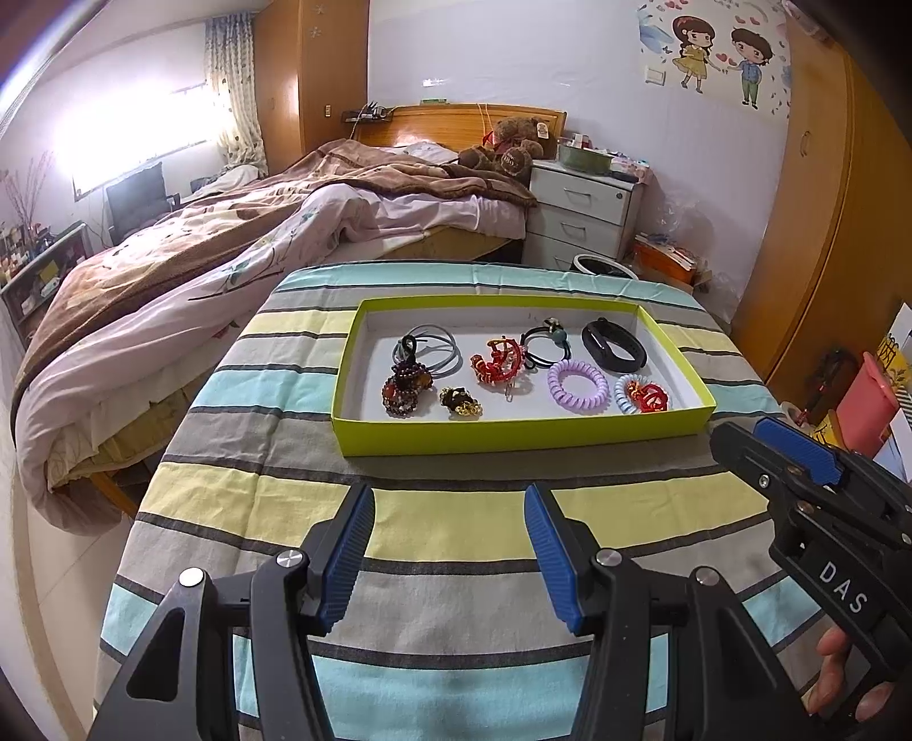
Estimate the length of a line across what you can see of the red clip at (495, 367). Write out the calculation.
Actual size ≈ 4.1 cm
Opposite edges: (479, 382), (520, 345)
Apparent size = √((520 − 479)² + (382 − 345)²) = 55 px
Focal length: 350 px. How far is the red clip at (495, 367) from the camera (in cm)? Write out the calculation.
Distance from the camera = focal length × actual size ÷ apparent size = 350 × 4.1 ÷ 55 = 26.1 cm
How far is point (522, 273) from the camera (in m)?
0.413
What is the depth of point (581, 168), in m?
1.006
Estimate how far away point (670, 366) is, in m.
0.274
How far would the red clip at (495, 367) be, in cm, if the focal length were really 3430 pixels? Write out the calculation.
Distance from the camera = focal length × actual size ÷ apparent size = 3430 × 4.1 ÷ 55 = 255.7 cm
